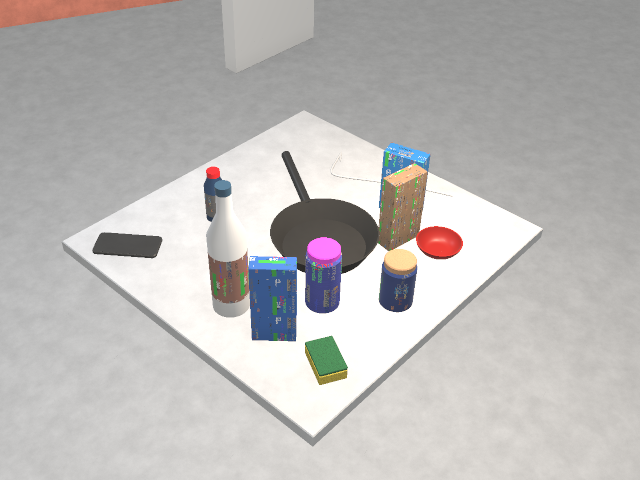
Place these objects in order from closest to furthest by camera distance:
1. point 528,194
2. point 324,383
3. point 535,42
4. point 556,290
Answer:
point 324,383, point 556,290, point 528,194, point 535,42

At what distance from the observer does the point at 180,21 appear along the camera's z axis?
4023 millimetres

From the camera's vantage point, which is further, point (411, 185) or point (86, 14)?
point (86, 14)

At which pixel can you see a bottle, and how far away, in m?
(227, 257), 1.451 m

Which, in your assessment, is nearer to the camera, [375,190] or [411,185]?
[411,185]

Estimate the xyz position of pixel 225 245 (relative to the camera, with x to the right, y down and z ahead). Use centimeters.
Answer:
(-17.5, 1.0, 143.4)

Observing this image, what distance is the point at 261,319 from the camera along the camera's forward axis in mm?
1470

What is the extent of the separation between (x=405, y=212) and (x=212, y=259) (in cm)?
45.2

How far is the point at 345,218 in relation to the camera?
1.785 metres

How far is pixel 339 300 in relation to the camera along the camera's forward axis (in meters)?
1.575

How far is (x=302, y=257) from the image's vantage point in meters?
1.693

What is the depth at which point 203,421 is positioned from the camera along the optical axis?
2109 millimetres

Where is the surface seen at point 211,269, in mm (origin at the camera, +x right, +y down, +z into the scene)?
(-209, 57, 1491)

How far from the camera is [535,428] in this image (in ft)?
6.942

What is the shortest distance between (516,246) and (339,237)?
0.399 meters

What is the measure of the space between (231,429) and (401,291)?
802mm

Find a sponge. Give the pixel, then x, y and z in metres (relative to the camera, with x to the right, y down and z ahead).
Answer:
[326,360], at (0.012, 0.223, 1.434)

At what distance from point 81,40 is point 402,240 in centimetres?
269.5

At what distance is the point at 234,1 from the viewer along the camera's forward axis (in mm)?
3388
